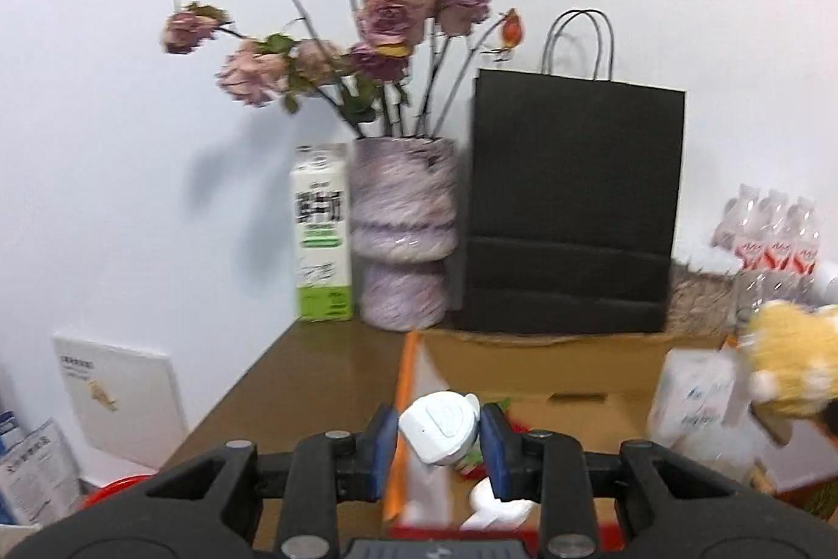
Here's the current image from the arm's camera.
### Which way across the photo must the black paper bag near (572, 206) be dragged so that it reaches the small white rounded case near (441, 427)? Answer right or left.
Left.

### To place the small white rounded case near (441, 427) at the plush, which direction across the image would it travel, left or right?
Right.

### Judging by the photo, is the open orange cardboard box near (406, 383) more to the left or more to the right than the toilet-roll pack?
Left.

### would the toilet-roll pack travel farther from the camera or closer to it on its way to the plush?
Closer.

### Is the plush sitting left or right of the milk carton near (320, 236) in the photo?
Right.

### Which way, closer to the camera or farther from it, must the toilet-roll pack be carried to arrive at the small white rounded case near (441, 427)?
Closer.

